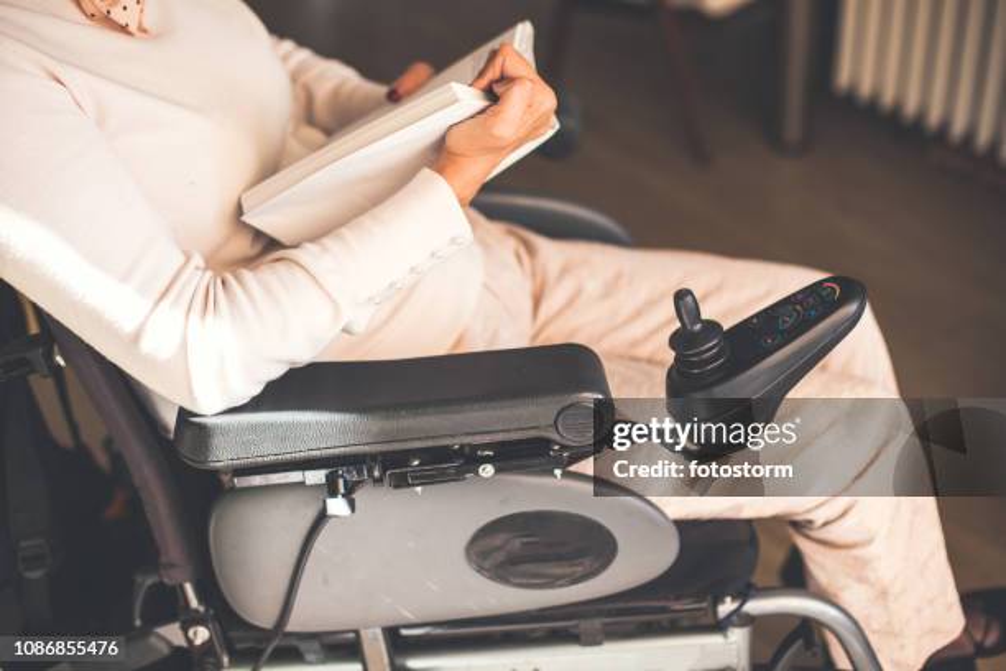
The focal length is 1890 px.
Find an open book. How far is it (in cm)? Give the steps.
Position in the image: (377, 153)
Endpoints: (258, 229), (531, 55)
Span in pixels = sqrt((531 - 258)^2 + (229 - 55)^2) = 324 px
Actual span: about 26.0 cm
Depth = focal length * actual span / span in pixels = 1890 * 26.0 / 324 = 151.7 cm
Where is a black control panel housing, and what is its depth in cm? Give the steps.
Position in the image: (765, 357)
Endpoints: (678, 420), (860, 283)
Span in pixels = sqrt((860 - 678)^2 + (420 - 283)^2) = 228 px
Actual span: about 17.6 cm
Depth = focal length * actual span / span in pixels = 1890 * 17.6 / 228 = 145.9 cm
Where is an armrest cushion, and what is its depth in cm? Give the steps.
Position in the image: (401, 408)
Endpoints: (175, 438), (605, 382)
Span in pixels = sqrt((605 - 175)^2 + (438 - 382)^2) = 434 px
Actual span: about 32.9 cm
Depth = focal length * actual span / span in pixels = 1890 * 32.9 / 434 = 143.3 cm
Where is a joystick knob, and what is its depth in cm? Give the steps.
Position in the image: (696, 337)
Endpoints: (682, 290), (706, 374)
Span in pixels = sqrt((706 - 682)^2 + (374 - 290)^2) = 87 px
Actual span: about 6.6 cm
Depth = focal length * actual span / span in pixels = 1890 * 6.6 / 87 = 143.4 cm
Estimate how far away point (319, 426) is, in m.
1.432
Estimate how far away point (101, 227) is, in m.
1.386
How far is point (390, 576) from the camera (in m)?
1.536
